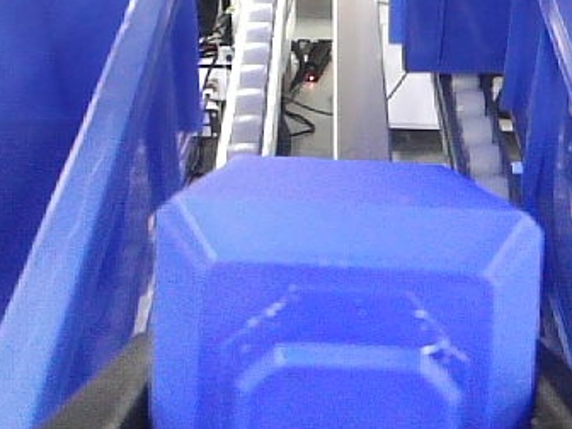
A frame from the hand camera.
Query: i need the depth for pixel [559, 234]
I need it in centimetres. Reply in plain English.
Result: Close to 48.5 centimetres.
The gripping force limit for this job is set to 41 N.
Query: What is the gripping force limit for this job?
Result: 41 N
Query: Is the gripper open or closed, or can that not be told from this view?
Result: It can't be told clearly
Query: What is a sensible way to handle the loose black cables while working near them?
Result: Avoid snagging or pulling them
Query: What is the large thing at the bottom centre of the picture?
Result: A blue plastic-looking piece with bevelled edges
